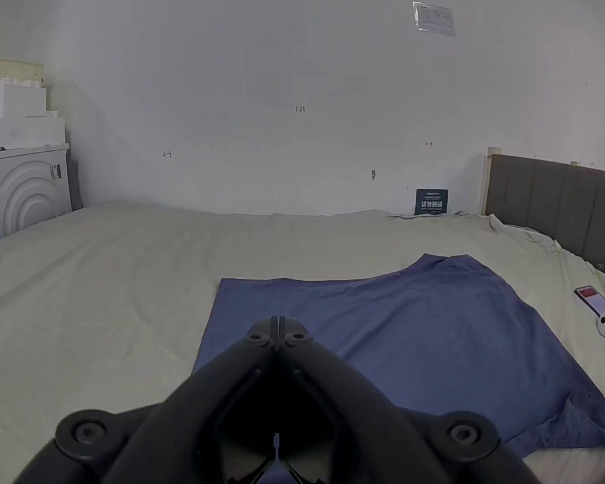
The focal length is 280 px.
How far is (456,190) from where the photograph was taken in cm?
121.9

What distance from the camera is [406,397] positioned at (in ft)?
1.063

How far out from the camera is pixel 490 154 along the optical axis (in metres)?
1.079

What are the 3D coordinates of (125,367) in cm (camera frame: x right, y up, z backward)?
(-25.3, -19.8, -32.6)

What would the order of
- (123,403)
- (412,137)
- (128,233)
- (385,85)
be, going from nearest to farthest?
(123,403), (128,233), (385,85), (412,137)

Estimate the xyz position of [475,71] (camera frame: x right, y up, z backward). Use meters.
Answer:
(0.890, 0.793, -1.010)

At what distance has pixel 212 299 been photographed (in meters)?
0.524

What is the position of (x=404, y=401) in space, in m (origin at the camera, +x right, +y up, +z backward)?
(0.138, -0.216, -0.316)

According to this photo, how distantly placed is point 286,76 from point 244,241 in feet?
2.476

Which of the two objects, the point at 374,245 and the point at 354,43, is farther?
the point at 354,43

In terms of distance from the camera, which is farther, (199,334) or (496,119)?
(496,119)

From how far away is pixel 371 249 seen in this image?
80.1cm

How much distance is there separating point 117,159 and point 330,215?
1.132 metres

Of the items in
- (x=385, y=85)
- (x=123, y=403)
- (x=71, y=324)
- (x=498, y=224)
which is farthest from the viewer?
(x=385, y=85)

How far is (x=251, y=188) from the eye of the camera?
1.216m

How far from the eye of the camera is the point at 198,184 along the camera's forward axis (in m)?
1.211

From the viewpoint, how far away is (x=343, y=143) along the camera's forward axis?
1.149 m

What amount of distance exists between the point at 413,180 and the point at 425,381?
1042 mm

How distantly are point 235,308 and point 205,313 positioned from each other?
5.8 centimetres

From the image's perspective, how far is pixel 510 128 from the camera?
110.1cm

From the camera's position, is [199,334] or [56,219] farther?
[56,219]

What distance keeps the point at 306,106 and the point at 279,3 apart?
1.723 feet

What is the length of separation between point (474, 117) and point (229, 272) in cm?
130.5
